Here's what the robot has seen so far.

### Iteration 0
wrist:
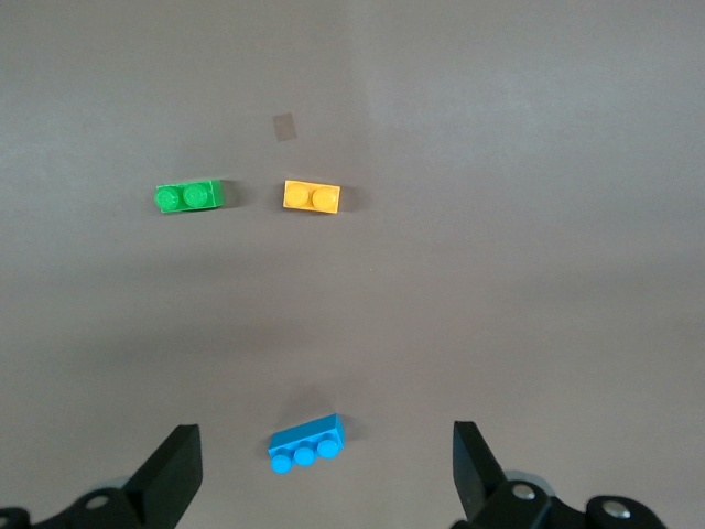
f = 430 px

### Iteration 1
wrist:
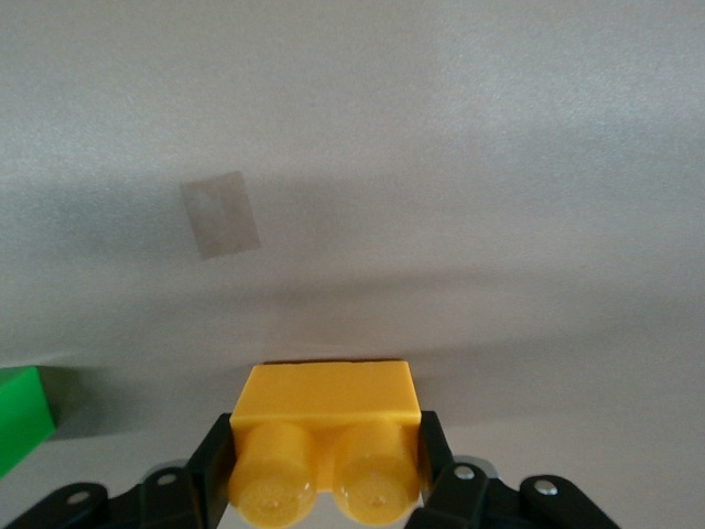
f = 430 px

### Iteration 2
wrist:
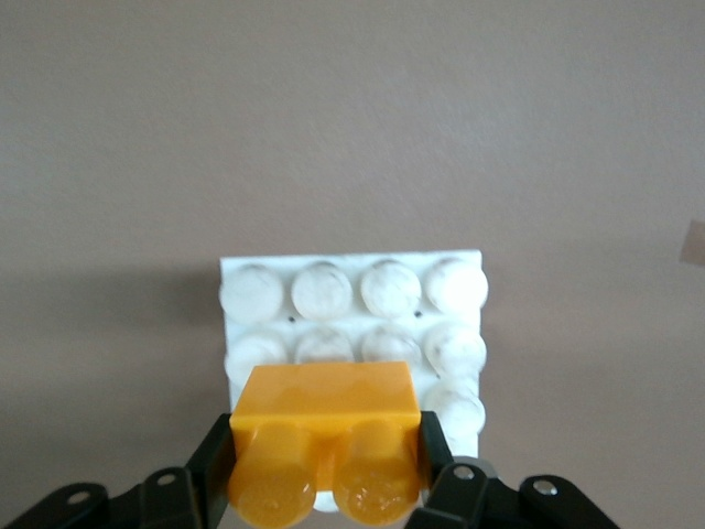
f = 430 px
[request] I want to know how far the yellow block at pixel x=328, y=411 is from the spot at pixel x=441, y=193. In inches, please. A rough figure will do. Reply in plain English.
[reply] About 5 in.
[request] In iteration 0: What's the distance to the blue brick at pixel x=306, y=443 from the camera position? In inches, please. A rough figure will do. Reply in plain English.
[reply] Roughly 22 in from the viewpoint.
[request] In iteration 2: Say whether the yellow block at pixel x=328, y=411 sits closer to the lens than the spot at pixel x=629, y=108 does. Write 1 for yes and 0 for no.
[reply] 1
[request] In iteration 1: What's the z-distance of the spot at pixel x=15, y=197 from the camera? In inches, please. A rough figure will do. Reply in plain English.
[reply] Its depth is about 6 in.
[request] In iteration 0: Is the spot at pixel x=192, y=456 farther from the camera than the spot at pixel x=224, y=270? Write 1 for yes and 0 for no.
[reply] 0
